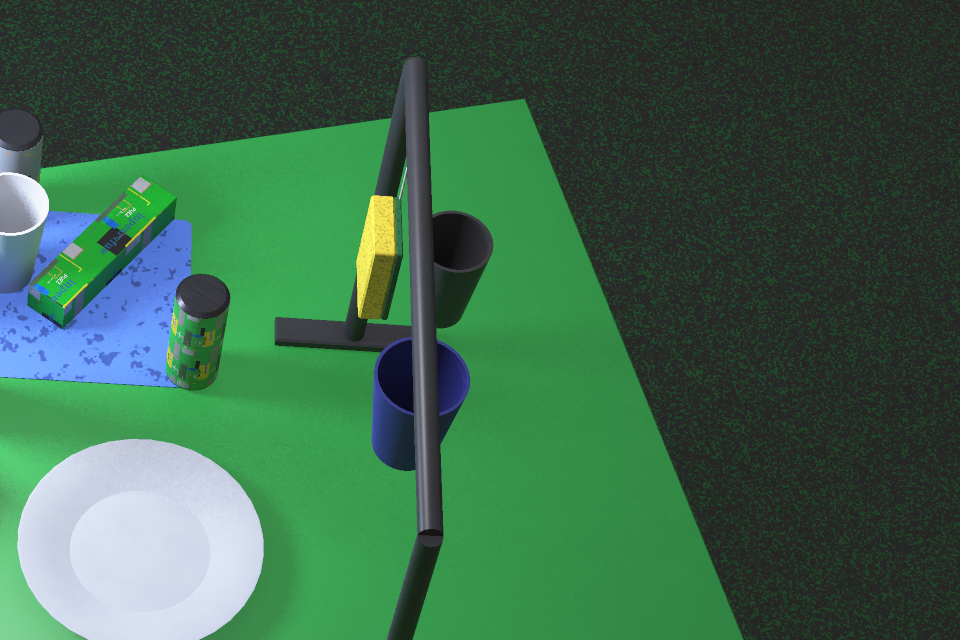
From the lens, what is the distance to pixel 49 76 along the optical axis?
403.7cm

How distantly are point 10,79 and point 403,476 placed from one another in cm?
135.8

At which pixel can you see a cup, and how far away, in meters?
(457,262), 2.605 meters

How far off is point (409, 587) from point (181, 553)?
0.461 m

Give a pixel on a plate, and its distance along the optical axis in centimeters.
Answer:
(140, 543), 279.3 centimeters

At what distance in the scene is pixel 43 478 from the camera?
279.8cm

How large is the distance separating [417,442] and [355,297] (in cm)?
53.7

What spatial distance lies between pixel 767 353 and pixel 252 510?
1.312 m

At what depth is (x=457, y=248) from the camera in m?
2.593

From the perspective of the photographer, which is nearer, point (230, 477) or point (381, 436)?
point (381, 436)

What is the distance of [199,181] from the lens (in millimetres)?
3061

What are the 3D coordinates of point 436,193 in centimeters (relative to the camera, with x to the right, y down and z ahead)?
(-4.6, -13.5, 310.4)

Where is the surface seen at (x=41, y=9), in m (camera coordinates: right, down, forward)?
(-0.618, -0.438, 4.104)

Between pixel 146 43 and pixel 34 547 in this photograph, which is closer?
pixel 34 547

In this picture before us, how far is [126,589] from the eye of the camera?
2.762 metres

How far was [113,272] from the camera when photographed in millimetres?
2957

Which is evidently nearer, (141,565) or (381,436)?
(381,436)

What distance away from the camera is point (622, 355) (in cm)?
302.2

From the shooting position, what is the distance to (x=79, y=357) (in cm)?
290.7
